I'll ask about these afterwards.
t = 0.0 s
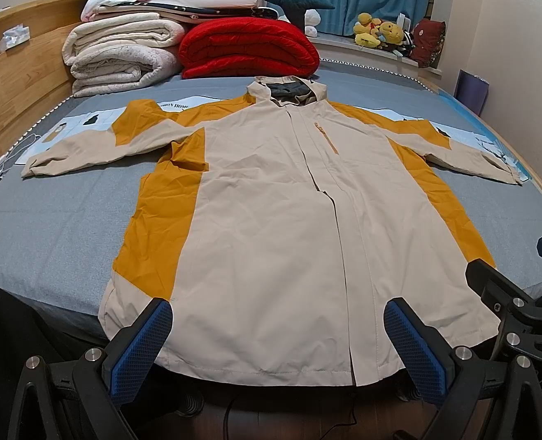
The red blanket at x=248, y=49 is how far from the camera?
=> Depth: 830 mm.
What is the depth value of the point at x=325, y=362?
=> The camera is 237 mm from the point at x=325, y=362.
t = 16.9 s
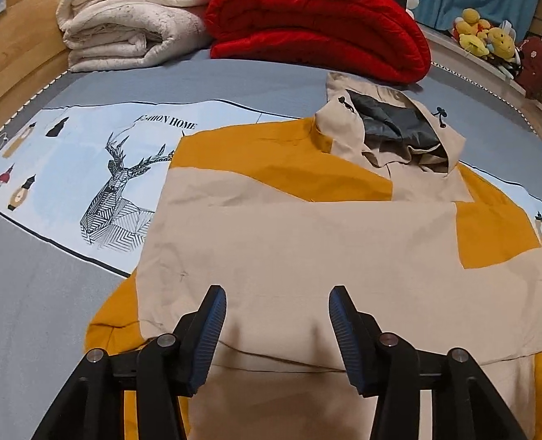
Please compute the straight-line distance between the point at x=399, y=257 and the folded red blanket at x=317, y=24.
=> Roughly 537 mm in a straight line.
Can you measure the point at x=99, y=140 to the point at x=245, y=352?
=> The distance is about 410 mm.
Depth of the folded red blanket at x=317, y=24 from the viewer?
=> Maybe 449 mm.
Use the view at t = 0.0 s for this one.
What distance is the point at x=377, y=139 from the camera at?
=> Roughly 584 mm from the viewpoint.
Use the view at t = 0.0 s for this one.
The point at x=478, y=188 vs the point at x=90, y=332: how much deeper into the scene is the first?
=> I'd say 236 mm.
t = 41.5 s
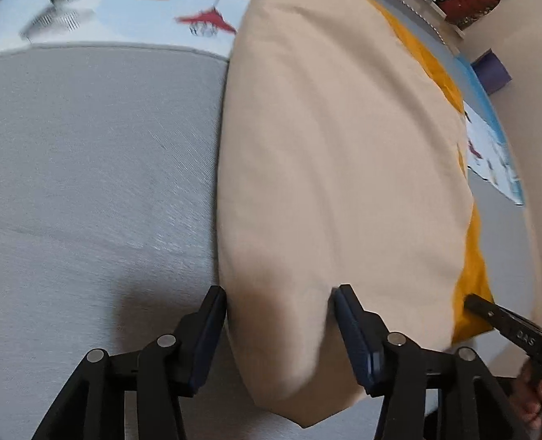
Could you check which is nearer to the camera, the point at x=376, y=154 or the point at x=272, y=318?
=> The point at x=272, y=318, I think.
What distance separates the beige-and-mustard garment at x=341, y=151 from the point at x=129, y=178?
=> About 139 mm apart.
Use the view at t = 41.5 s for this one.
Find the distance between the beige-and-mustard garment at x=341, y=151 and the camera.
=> Estimated at 147 mm.
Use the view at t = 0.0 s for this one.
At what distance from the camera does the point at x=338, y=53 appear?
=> Looks like 1254 mm.
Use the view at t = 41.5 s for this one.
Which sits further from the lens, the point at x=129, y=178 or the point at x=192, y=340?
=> The point at x=129, y=178 is deeper.
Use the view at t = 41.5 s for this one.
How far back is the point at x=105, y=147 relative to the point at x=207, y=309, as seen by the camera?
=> Looks like 50 mm.
